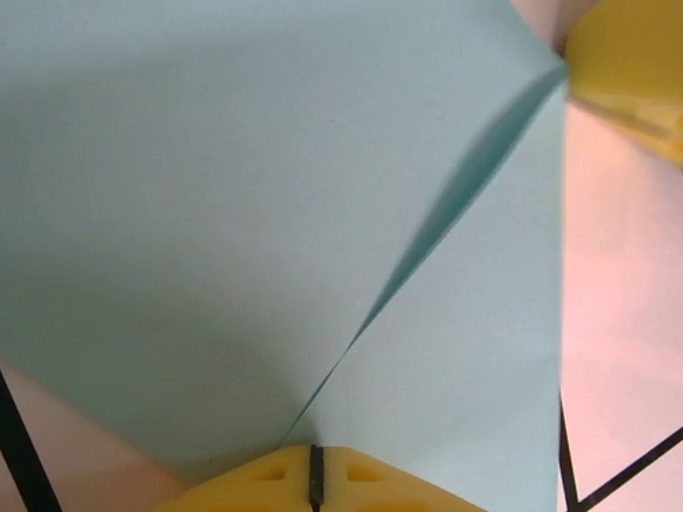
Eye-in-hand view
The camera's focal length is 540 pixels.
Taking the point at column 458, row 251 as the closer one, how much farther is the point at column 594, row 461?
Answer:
1.0 in
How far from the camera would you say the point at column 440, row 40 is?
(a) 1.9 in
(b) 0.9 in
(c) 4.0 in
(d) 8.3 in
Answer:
c
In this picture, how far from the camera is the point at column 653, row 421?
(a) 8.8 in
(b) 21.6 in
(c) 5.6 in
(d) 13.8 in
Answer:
c
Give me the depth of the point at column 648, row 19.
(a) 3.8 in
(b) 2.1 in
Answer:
a
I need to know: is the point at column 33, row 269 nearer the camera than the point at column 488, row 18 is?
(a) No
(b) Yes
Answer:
b
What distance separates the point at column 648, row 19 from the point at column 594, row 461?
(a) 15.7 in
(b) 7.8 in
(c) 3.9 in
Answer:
c
